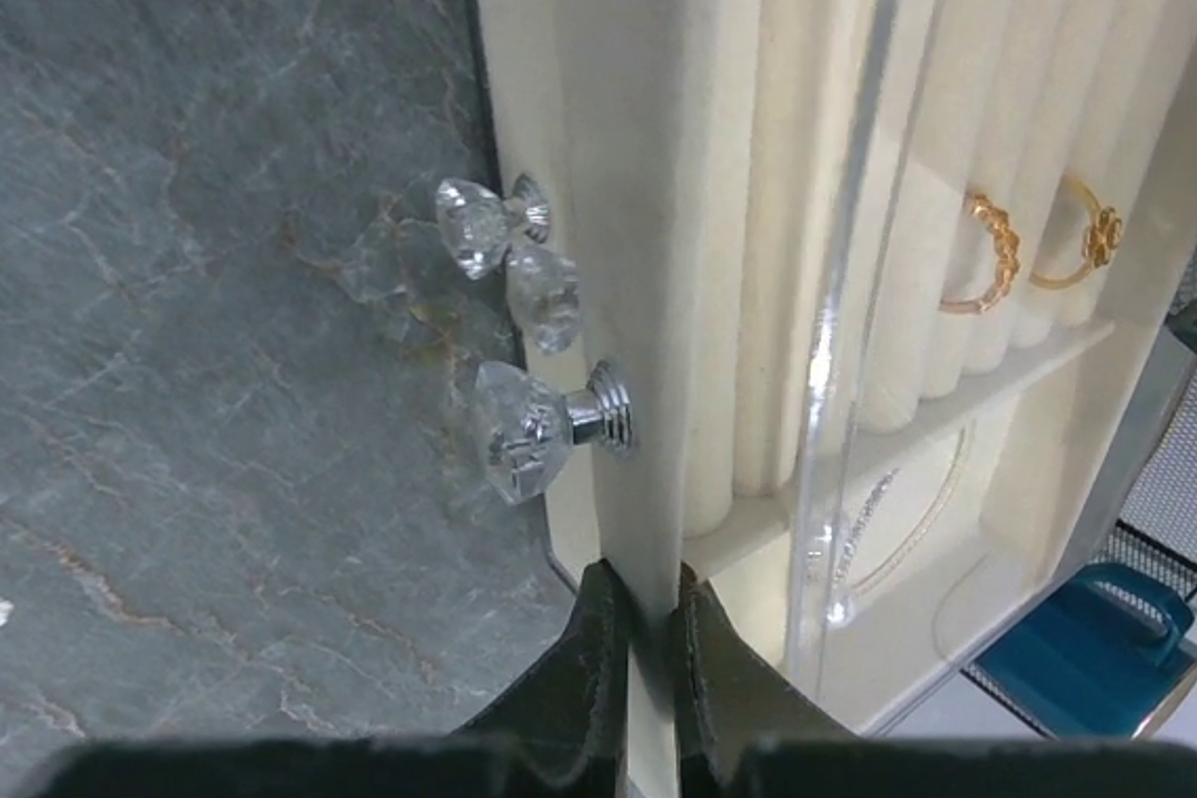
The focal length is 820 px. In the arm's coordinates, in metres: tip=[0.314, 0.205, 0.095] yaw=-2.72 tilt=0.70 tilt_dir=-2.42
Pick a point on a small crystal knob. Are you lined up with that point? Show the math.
Small crystal knob: pixel (469, 202)
Where the gripper would land, going straight down: (446, 386)
Gap right in the image ≈ 0.006 m
Gap up in the image ≈ 0.049 m
Image right, in the arm's axes = (cos(yaw), sin(yaw)) = (cos(-2.72), sin(-2.72)) = (-0.912, -0.409)
Image up, in the arm's axes = (-sin(yaw), cos(yaw)) = (0.409, -0.912)
Move = gap right × image right + gap up × image up = 0.006 × (-0.912, -0.409) + 0.049 × (0.409, -0.912) = (0.015, -0.047) m
Goal = tip + move = (0.314, 0.205) + (0.015, -0.047) = (0.329, 0.158) m
Length of the move = √(0.015² + (-0.047)²) = 0.049 m
Lined up (within 0.02 m)? 0.049 ≥ 0.02, so no
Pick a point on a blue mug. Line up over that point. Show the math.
Blue mug: pixel (1099, 660)
Where the gripper would land, going straight down: (446, 386)
Gap right in the image ≈ 0.260 m
Gap up in the image ≈ -0.217 m
Image right, in the arm's axes = (cos(yaw), sin(yaw)) = (cos(-2.72), sin(-2.72)) = (-0.912, -0.409)
Image up, in the arm's axes = (-sin(yaw), cos(yaw)) = (0.409, -0.912)
Move = gap right × image right + gap up × image up = 0.260 × (-0.912, -0.409) + (-0.217) × (0.409, -0.912) = (-0.326, 0.092) m
Goal = tip + move = (0.314, 0.205) + (-0.326, 0.092) = (-0.012, 0.297) m
Length of the move = √((-0.326)² + 0.092²) = 0.339 m
Lined up before moving (within 0.02 m)? 0.339 ≥ 0.02, so no
